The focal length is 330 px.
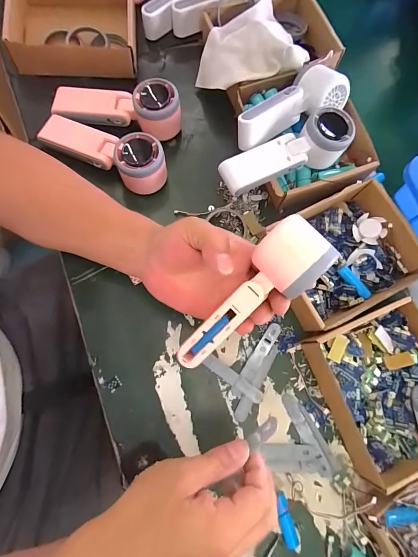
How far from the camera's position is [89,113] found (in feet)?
1.38

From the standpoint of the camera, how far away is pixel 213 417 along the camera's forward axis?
41.0 centimetres

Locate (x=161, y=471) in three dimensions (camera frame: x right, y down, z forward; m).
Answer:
(-0.037, 0.152, 0.263)

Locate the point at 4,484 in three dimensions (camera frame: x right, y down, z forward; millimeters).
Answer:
(-270, 272, 448)

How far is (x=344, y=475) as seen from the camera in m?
0.36

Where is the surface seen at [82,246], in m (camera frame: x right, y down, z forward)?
(-0.137, -0.035, 0.356)

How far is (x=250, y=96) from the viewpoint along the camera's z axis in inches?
17.26

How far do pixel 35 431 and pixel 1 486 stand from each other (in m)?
0.07

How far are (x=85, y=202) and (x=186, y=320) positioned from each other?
6.90 inches

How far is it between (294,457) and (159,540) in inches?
7.13

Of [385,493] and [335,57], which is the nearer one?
[385,493]

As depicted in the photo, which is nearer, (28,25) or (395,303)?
(395,303)

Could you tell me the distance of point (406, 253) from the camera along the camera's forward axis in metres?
0.40

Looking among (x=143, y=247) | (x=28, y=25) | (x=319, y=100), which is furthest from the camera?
(x=28, y=25)

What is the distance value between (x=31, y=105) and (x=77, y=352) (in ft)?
1.18

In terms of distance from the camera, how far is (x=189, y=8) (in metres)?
0.45

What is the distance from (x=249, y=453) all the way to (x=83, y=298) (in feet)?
0.83

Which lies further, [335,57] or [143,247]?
[335,57]

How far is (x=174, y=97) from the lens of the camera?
0.41 m

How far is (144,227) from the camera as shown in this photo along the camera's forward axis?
1.065 feet

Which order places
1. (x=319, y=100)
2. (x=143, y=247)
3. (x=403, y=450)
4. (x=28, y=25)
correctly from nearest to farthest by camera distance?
1. (x=143, y=247)
2. (x=403, y=450)
3. (x=319, y=100)
4. (x=28, y=25)

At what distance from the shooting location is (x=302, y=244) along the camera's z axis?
26.0 cm

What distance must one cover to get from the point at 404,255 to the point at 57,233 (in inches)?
16.47
